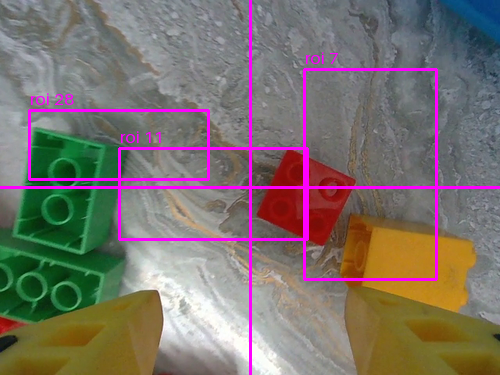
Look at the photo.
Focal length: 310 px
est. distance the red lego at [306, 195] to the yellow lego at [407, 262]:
46 mm.
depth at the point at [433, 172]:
143 mm.
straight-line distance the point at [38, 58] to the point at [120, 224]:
90 mm.
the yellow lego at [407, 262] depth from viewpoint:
115 mm.
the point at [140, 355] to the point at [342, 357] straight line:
113 mm.
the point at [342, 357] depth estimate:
153 mm.
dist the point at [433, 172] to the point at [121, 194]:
150 mm.
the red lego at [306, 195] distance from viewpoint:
127 mm.
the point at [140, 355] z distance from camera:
78 mm.
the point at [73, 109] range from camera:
148 mm.
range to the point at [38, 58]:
146 mm.
